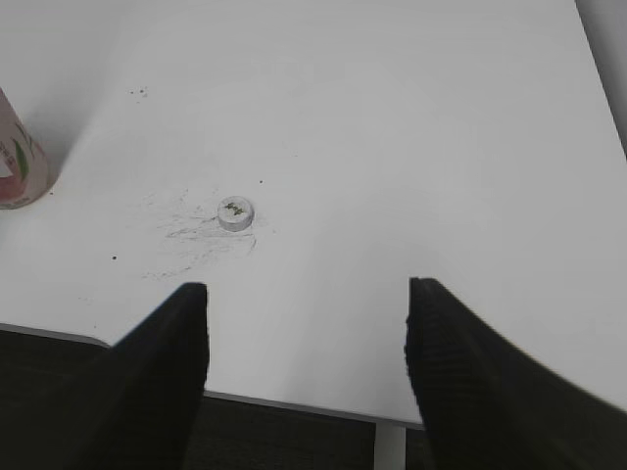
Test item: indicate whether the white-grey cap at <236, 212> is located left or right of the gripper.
left

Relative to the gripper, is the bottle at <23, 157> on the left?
yes

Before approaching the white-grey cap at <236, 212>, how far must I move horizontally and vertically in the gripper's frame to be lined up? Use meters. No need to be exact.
0.06 m to the left, then 0.09 m down

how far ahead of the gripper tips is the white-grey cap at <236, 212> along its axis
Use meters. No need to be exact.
around 0.27 m

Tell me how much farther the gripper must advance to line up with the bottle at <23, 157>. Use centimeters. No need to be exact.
around 28 cm

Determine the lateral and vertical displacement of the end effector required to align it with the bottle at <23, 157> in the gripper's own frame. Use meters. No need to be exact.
0.22 m to the left, then 0.04 m down

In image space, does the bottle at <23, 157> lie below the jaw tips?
no

